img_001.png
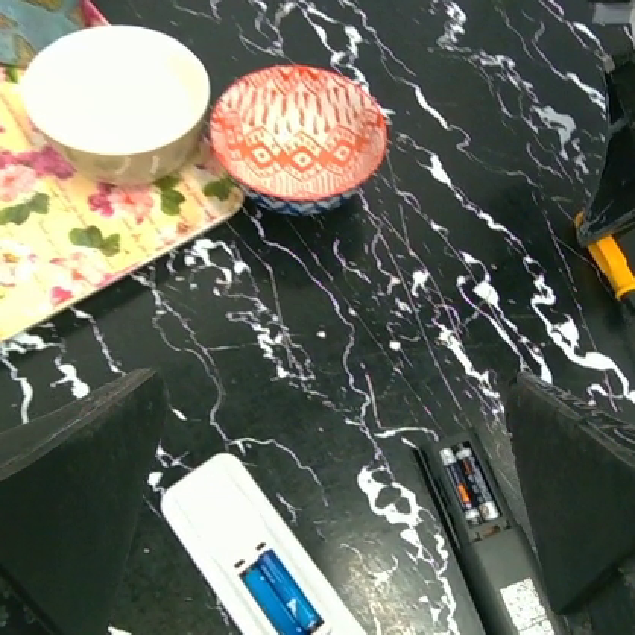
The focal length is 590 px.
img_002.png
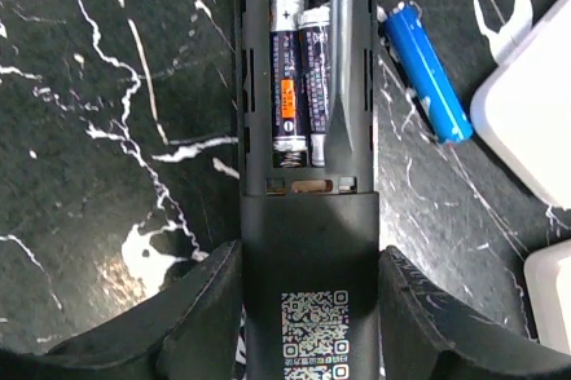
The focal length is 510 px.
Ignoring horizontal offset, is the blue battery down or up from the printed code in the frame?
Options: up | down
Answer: up
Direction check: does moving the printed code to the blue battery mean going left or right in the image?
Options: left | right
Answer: right
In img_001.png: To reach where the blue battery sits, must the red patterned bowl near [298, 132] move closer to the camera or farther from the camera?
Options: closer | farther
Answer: closer
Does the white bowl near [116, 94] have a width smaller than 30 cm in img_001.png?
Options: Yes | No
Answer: Yes
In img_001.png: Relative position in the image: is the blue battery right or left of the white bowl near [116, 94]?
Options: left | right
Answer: right
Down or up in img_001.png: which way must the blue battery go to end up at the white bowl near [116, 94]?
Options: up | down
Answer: up
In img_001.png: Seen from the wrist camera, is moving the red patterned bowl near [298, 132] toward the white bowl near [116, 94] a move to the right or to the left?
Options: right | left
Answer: left
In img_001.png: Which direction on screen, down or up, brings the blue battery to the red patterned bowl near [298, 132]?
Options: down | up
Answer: up
